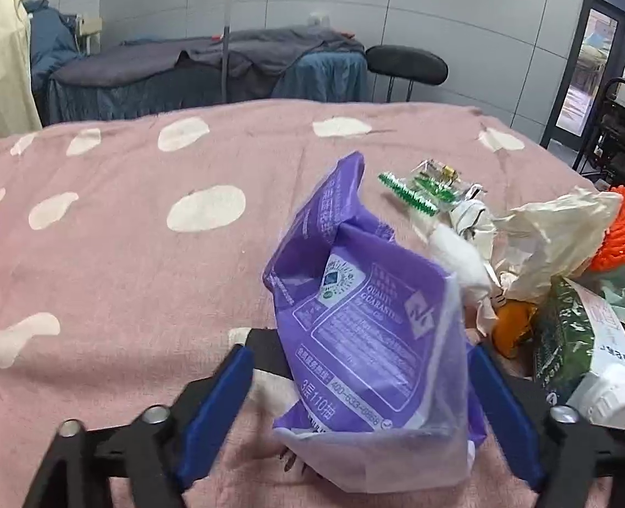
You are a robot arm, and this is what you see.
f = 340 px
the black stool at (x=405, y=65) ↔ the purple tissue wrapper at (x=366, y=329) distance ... 1.237 meters.
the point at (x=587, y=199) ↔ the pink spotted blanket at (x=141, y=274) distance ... 0.268 meters.
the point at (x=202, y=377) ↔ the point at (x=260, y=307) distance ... 0.059 meters.
